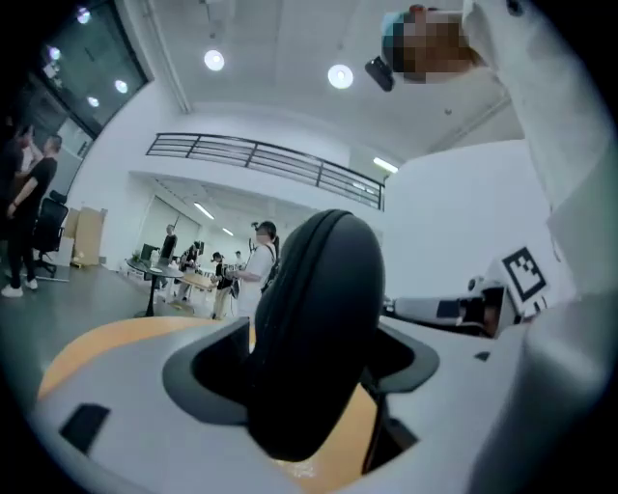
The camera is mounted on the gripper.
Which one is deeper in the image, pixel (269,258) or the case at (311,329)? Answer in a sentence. From the camera's viewpoint, the farther of the case at (311,329) and pixel (269,258) is pixel (269,258).
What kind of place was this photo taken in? It was taken in a large indoor workspace with white walls and a high ceiling.
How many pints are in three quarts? Six pints.
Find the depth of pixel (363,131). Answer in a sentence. Pixel (363,131) has a depth from the camera of 3.13 meters.
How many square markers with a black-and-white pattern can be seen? There is one square marker with a black-and-white pattern.
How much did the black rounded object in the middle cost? Can't tell from the photo.
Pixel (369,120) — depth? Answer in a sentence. The depth of pixel (369,120) is 2.90 meters.
